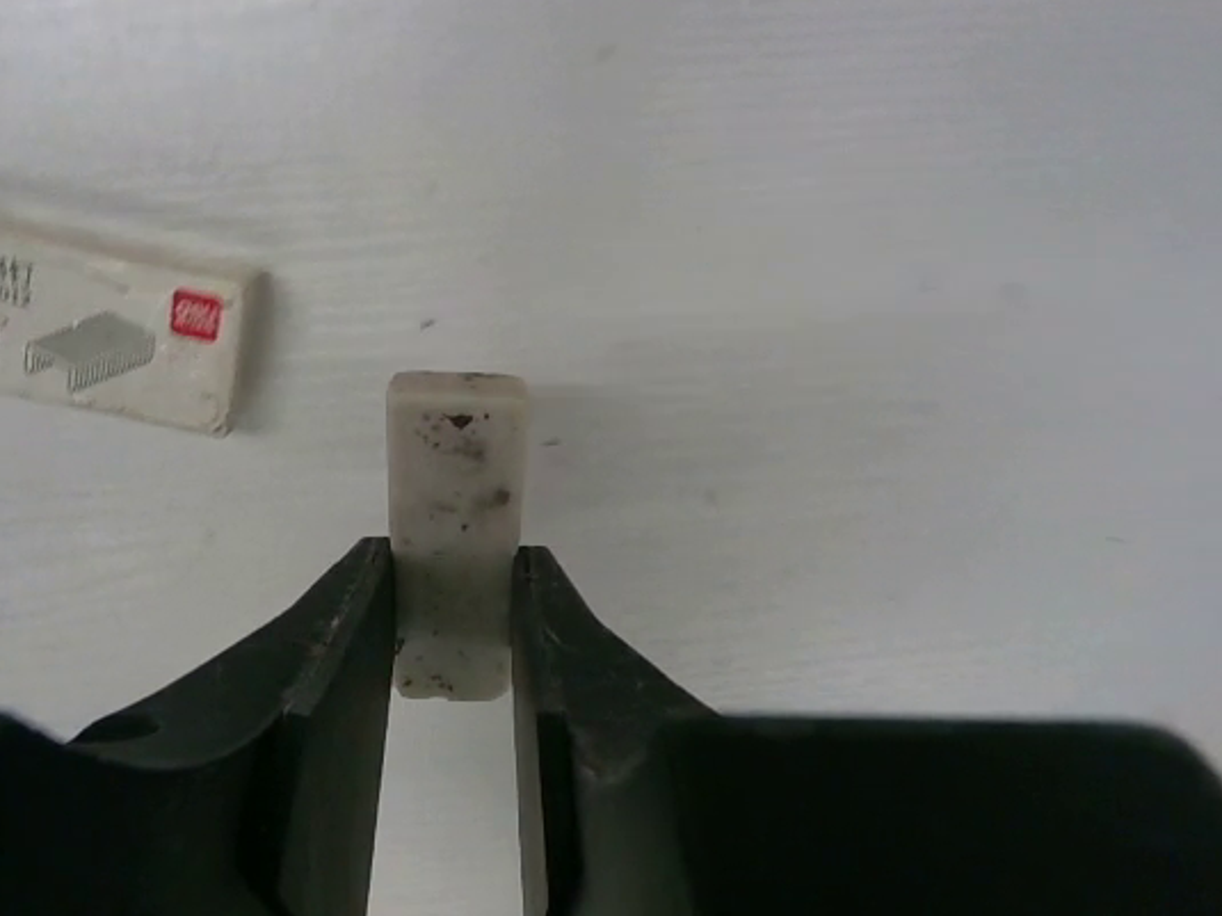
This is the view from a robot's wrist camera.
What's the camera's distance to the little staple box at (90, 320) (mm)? Looks like 154 millimetres.
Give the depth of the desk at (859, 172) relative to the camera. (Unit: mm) It's about 166 millimetres away.
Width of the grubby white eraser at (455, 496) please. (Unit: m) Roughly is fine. It's about 0.02 metres across.
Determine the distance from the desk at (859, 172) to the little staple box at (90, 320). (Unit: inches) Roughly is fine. Around 6 inches, point to point.
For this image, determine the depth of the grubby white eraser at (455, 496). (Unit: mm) 129 millimetres or so.
